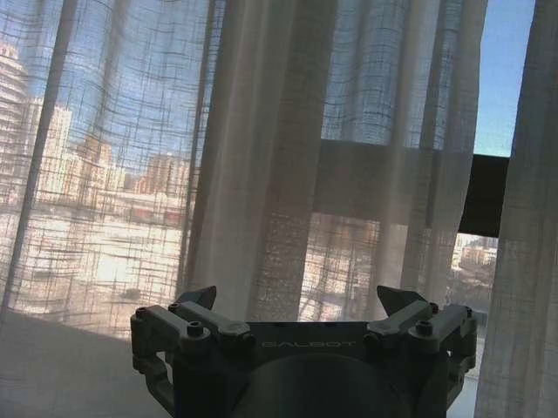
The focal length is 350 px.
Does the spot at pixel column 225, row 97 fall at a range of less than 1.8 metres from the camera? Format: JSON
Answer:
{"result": false}
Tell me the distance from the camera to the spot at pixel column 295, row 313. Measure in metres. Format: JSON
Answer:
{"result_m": 2.42}
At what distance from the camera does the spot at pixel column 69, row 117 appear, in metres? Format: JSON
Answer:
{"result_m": 2.79}
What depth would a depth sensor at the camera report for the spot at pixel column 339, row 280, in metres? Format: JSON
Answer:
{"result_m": 2.39}
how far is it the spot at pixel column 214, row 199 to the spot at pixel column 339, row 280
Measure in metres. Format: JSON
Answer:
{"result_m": 1.12}
